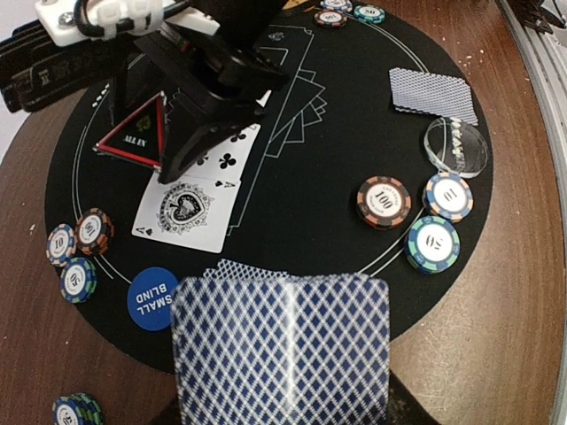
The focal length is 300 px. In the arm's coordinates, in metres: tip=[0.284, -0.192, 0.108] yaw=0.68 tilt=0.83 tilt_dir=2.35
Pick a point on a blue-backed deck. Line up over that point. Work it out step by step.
Blue-backed deck: at (280, 354)
Where the gripper would land: (294, 375)
Offset right in the picture ≈ 0.001 m
Offset up in the picture ≈ 0.009 m
Picture right, in the arm's axes = (cos(yaw), sin(yaw)) = (cos(0.68), sin(0.68)) = (0.778, 0.629)
Picture up, in the arm's axes = (-sin(yaw), cos(yaw)) = (-0.629, 0.778)
Move = offset right × picture right + offset up × picture up = 0.001 × (0.778, 0.629) + 0.009 × (-0.629, 0.778) = (-0.005, 0.008) m
New position = tip + move = (0.284, -0.192) + (-0.005, 0.008) = (0.279, -0.184) m
Length of the move = √((-0.005)² + 0.008²) = 0.009 m
Lined up before the move (within 0.02 m)? 0.009 < 0.02, so yes
